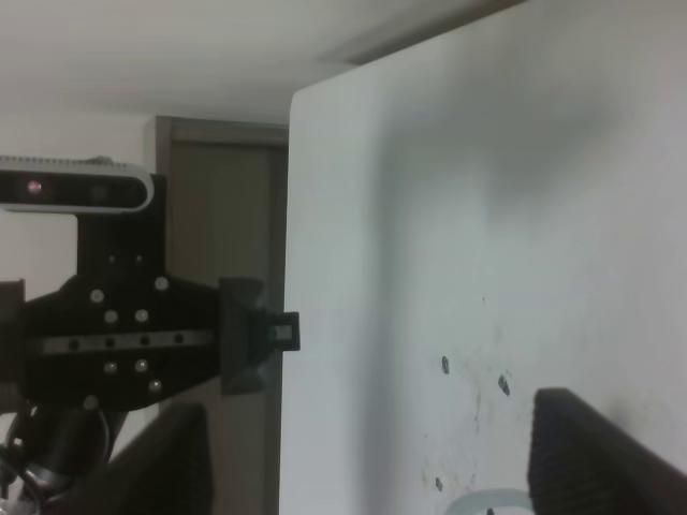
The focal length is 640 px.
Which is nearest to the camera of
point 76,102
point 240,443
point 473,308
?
point 473,308

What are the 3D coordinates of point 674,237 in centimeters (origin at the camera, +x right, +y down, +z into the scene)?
(13.7, -1.0, 26.8)

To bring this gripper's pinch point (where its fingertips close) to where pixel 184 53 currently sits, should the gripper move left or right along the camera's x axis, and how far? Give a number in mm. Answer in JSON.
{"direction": "left", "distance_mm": 148}

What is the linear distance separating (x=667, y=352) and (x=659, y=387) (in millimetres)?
16

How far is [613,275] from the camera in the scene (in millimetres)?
298

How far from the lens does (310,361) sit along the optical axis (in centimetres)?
67.2

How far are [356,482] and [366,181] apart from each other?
0.258 m

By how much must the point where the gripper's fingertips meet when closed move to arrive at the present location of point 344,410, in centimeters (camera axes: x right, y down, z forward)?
(-0.2, 10.4, 46.7)

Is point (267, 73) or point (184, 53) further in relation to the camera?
point (267, 73)

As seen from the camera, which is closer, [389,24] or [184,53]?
[389,24]

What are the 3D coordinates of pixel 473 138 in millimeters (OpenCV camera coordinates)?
(83, -77, 406)

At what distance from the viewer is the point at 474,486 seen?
0.396 m

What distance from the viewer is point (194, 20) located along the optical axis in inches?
19.97

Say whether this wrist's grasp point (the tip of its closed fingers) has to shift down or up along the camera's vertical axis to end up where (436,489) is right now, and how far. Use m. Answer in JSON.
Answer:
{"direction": "down", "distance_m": 0.122}

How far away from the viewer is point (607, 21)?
1.007 feet

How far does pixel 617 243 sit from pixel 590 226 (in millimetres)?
19

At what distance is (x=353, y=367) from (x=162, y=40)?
32.6 cm

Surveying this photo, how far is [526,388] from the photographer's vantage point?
353mm

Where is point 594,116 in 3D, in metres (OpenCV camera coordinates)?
(0.121, -0.070, 0.312)

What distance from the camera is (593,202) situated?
12.27 inches

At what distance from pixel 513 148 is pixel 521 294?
83 millimetres

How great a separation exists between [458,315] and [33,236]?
2.361ft

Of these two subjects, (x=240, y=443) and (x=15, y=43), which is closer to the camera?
(x=15, y=43)

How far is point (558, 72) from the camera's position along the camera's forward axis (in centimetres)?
33.6

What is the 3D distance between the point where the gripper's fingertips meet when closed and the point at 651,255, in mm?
206

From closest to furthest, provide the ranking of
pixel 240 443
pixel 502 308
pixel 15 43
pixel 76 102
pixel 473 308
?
1. pixel 502 308
2. pixel 473 308
3. pixel 15 43
4. pixel 76 102
5. pixel 240 443

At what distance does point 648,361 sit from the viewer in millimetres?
278
